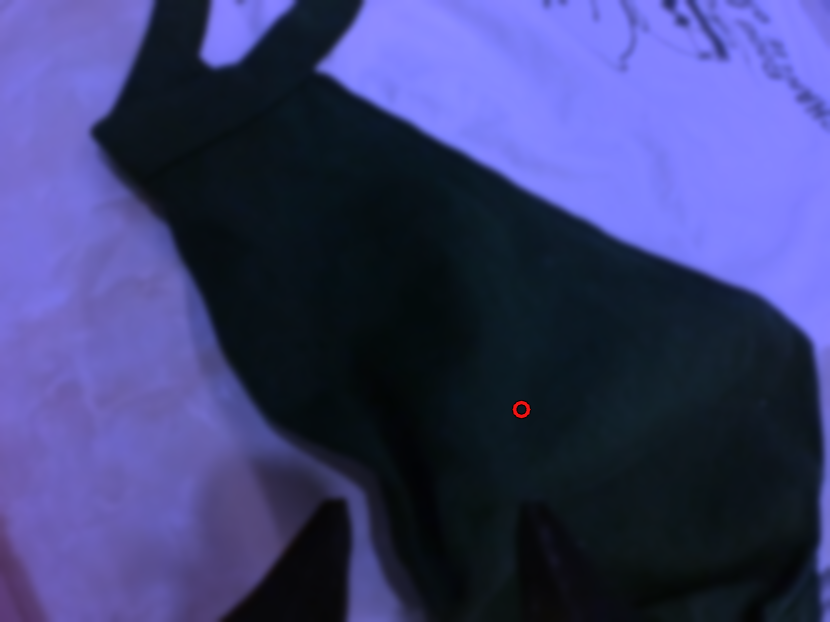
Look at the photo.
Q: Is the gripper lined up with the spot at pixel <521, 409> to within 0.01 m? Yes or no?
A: No.
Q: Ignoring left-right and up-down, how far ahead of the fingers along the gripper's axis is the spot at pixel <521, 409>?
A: 0.038 m.
